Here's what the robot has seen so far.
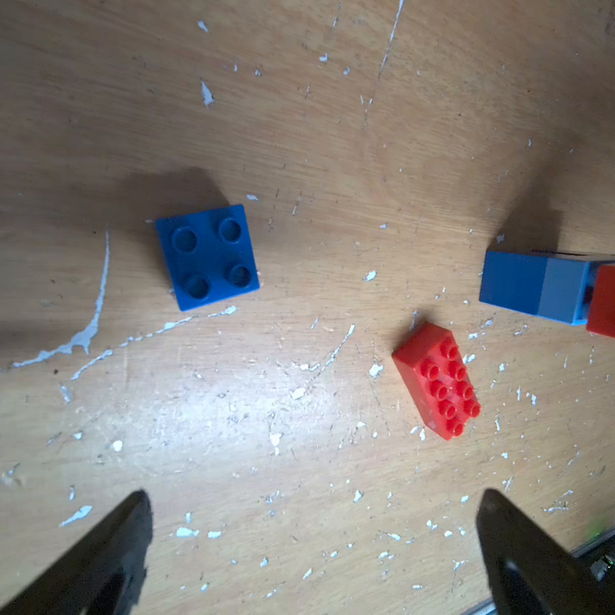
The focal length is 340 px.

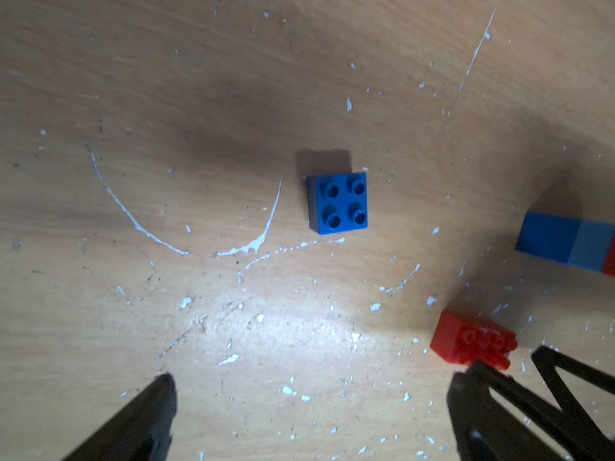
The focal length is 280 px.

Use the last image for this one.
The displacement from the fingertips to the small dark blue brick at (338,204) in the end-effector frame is 20 millimeters right, 28 millimeters up and 87 millimeters forward.
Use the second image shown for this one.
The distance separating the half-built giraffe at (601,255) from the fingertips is 216 millimeters.
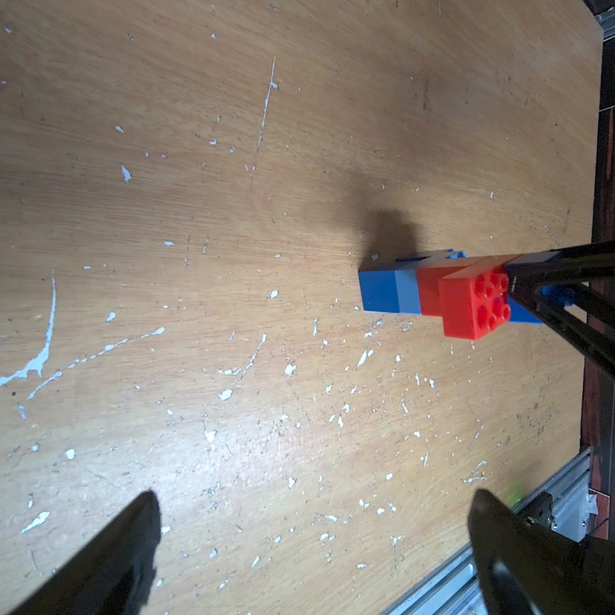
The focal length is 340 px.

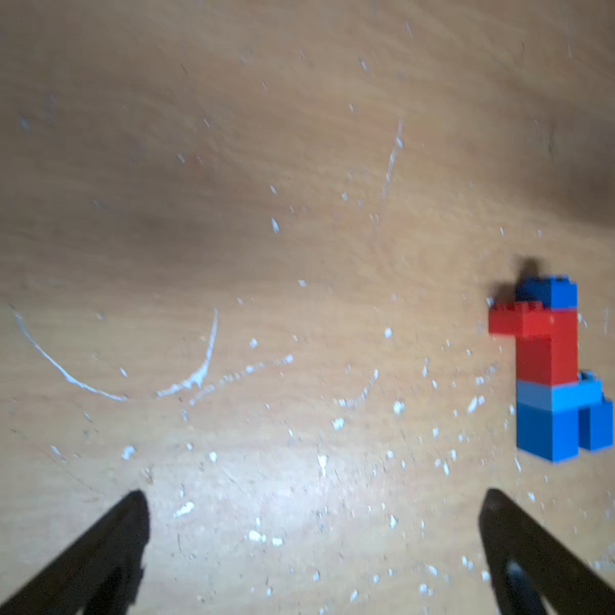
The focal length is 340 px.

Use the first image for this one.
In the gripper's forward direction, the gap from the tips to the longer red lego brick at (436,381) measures 101 millimeters.
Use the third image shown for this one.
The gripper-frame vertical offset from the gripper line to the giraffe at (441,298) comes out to 2 millimeters up.
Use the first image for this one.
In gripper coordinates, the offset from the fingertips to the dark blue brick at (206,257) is 36 millimeters left, 48 millimeters up and 58 millimeters forward.
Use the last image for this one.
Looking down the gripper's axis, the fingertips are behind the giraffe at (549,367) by 166 millimeters.
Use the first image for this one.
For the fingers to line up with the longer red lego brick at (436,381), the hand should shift 77 millimeters right.
